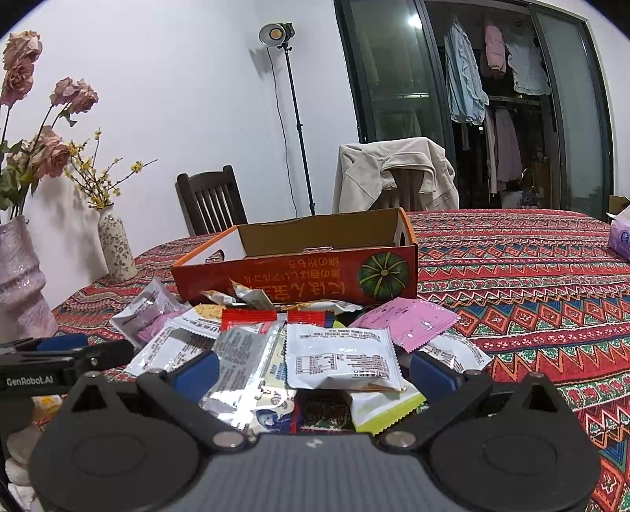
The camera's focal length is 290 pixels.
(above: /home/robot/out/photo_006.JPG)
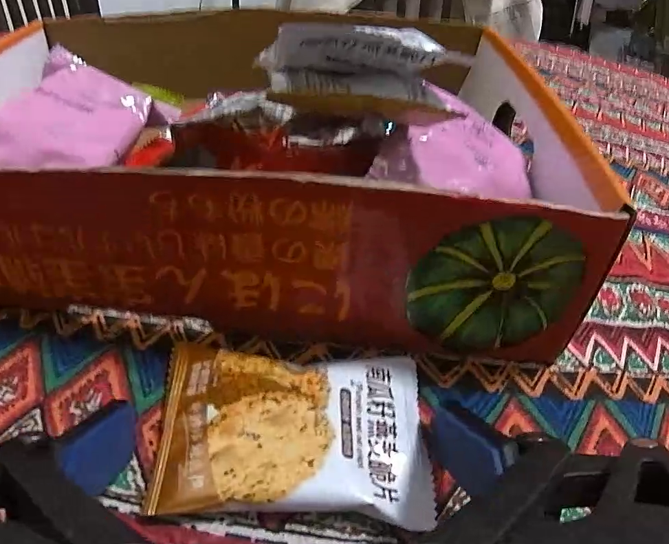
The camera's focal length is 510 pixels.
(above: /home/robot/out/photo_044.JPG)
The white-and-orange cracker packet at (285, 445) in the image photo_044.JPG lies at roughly 5.4 inches from the camera.
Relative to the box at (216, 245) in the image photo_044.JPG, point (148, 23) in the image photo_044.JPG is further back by 6.3 inches.
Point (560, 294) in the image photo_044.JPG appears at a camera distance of 6.1 inches.
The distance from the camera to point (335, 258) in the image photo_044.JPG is 6.0 inches.
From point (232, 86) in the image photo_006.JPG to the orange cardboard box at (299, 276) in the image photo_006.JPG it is 59.8 inches.
